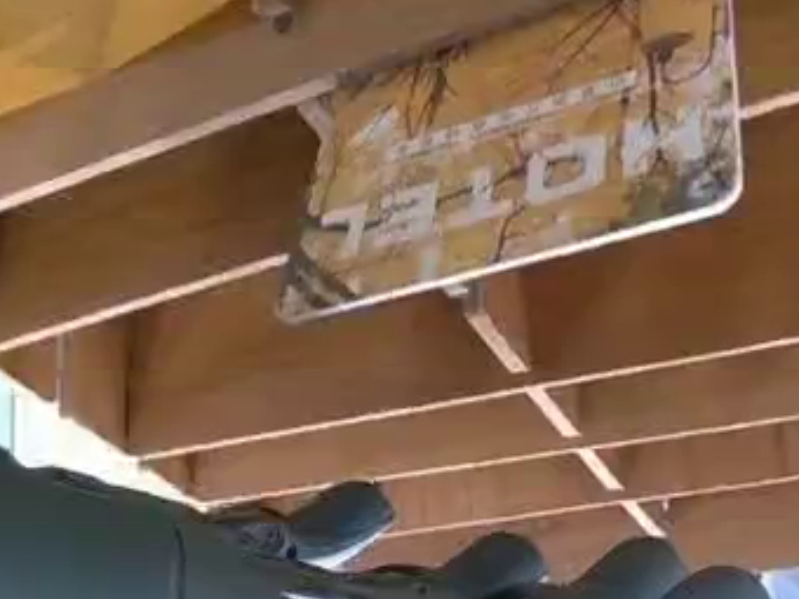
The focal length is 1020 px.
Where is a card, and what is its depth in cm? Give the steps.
Location: (522, 139)
Endpoints: (310, 195), (736, 79)
Apparent size = √((736 − 310)² + (195 − 79)²) = 442 px
Real size ≈ 5.3 cm
Depth = focal length × real size ÷ apparent size = 1020 × 5.3 ÷ 442 = 12.2 cm
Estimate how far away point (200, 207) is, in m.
0.181
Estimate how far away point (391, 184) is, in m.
0.121
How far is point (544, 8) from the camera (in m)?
0.126
